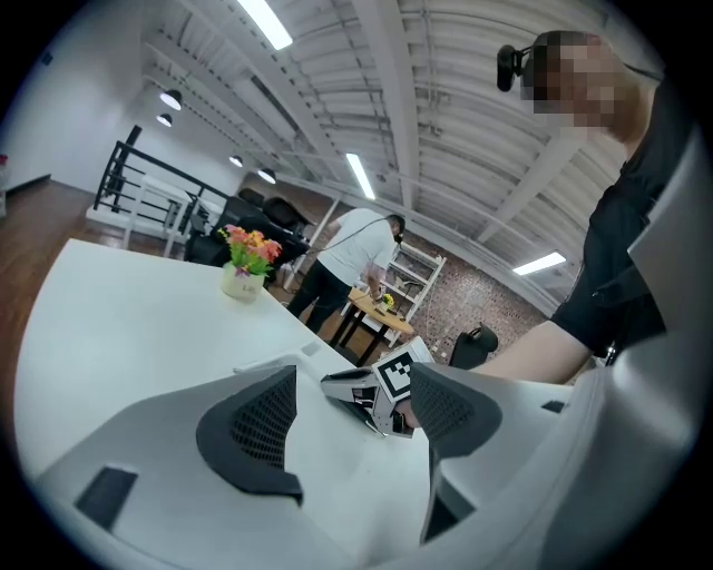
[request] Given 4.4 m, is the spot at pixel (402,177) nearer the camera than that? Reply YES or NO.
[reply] YES.
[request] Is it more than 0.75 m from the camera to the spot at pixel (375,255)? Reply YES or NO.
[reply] YES.
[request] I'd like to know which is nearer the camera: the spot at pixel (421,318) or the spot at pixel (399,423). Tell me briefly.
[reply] The spot at pixel (399,423) sits closer.
